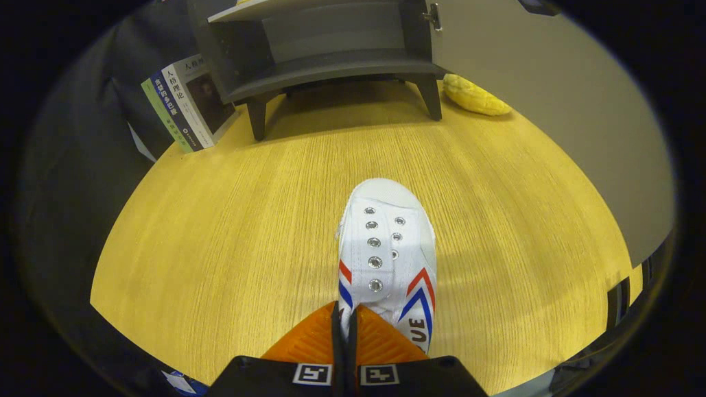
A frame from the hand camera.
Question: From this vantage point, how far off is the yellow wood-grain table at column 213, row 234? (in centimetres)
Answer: Approx. 23.7 centimetres

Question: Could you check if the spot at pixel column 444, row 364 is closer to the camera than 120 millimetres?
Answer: Yes

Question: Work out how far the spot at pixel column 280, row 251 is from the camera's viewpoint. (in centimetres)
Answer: Approx. 21.1 centimetres

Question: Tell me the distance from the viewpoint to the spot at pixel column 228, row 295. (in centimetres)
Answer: Approx. 18.2 centimetres

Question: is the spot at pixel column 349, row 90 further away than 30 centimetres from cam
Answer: Yes

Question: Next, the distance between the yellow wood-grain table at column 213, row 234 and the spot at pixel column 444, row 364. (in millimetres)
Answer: Approx. 276 millimetres

